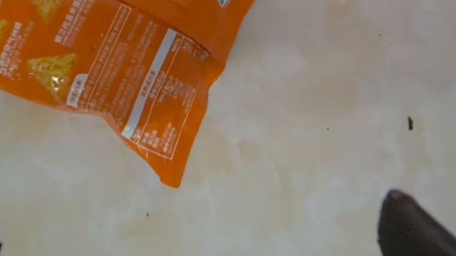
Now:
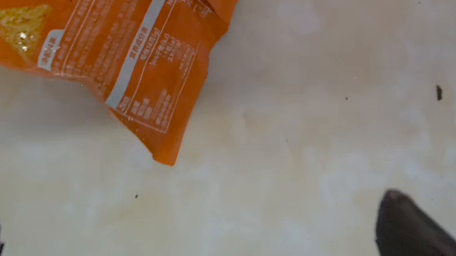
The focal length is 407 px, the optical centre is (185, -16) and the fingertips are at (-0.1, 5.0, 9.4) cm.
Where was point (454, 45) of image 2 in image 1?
[423, 81]
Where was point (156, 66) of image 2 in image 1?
[163, 103]
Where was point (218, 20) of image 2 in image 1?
[215, 63]
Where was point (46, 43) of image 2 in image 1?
[73, 85]
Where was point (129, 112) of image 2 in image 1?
[140, 142]
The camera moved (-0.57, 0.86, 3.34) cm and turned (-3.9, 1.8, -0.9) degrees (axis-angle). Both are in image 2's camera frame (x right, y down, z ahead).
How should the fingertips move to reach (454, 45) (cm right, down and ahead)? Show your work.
Same point in image 1: (423, 81)
Lens distortion: small
Without the rotation = (423, 81) rotated by (3.9, -1.8, 0.9) degrees = (402, 54)
Disparity in x = 402 − 454 = -52 px
Pixels from centre = 402 − 185 = 217 px
Depth = (focal length × move right − pixels from centre × move ahead) ÷ disparity = (407 × (-0.57) − 217 × 3.34) ÷ (-52) = (-231.99 − 724.78) ÷ (-52) = -956.77 ÷ (-52) = 18.4 cm
Right of the camera ≈ 12.2 cm
Down from the camera ≈ 2.6 cm
From the fingertips = (right, down, depth) − fingertips = (12.2, 2.6, 18.4) − (-0.1, 5.0, 9.4) = (12.3, -2.4, 9.0) cm
Would the fingertips close on that exact spot? no
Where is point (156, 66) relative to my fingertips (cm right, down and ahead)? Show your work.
Same point in image 1: (163, 103)
Lens distortion: small
Without the rotation = (163, 103) rotated by (3.9, -1.8, 0.9) degrees = (149, 73)
Disparity in x = 149 − 156 = -7 px, too small to triangulate
Depth by eye ≈ 14.5 cm
Right of the camera ≈ -1.0 cm
Down from the camera ≈ 2.7 cm
From the fingertips = (right, down, depth) − fingertips = (-1.0, 2.7, 14.5) − (-0.1, 5.0, 9.4) = (-0.9, -2.3, 5.1) cm
Would the fingertips close on that exact spot? no
